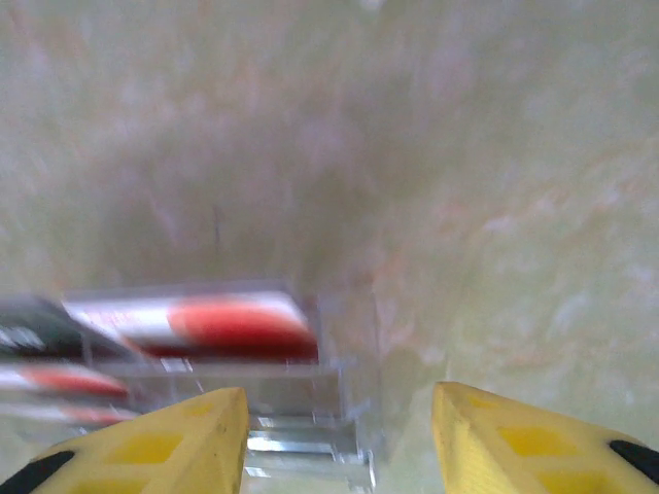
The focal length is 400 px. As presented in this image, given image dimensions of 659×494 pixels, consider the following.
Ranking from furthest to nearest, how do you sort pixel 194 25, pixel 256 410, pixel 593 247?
pixel 194 25 > pixel 256 410 > pixel 593 247

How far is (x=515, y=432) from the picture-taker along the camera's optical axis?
7.1 centimetres

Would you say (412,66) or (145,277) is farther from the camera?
(145,277)

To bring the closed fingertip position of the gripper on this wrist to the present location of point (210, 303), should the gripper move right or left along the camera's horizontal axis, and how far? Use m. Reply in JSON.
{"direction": "left", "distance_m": 0.041}

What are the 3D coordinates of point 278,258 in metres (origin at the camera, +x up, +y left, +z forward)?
(-0.007, 0.032, 0.242)

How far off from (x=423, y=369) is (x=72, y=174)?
279 millimetres

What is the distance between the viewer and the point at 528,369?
7.91 inches

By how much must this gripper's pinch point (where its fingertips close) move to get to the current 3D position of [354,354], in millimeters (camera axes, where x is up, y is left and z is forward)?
(-24, -11, 133)

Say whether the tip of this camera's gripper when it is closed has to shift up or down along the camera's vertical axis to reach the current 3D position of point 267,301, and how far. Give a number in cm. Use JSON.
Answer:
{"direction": "up", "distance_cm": 2.0}

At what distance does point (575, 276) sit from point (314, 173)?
149 millimetres

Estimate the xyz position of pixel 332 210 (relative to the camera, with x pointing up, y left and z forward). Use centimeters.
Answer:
(2.2, 0.0, 23.4)

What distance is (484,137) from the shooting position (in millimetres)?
212

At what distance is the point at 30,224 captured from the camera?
0.301 meters

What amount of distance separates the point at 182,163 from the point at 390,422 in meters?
0.206

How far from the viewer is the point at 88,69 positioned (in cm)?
29.2

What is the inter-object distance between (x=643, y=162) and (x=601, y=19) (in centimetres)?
7.5

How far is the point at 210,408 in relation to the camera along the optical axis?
8.0cm

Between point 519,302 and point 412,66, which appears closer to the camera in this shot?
point 519,302

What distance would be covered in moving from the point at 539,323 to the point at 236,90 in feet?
0.734

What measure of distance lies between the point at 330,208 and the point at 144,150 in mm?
141

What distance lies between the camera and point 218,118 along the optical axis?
25.9 centimetres

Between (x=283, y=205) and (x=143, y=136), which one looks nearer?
(x=283, y=205)

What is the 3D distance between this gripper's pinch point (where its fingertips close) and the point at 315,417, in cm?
15.2

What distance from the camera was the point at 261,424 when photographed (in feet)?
0.792

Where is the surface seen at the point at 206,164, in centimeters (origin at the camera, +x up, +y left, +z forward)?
(5.4, 8.2, 26.0)

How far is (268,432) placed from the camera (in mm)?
236

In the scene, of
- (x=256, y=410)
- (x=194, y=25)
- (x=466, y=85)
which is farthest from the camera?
(x=194, y=25)
